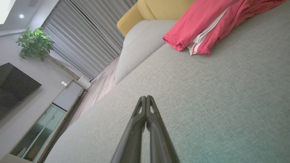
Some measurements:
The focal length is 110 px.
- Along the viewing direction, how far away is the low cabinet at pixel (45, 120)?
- 181.5 cm.
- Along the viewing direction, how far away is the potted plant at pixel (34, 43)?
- 242.7 cm.
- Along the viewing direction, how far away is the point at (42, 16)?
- 283.5 cm.
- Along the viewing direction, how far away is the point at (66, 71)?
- 309.0 cm.
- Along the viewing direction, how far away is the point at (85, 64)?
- 369.4 cm.
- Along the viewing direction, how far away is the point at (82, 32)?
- 319.3 cm.
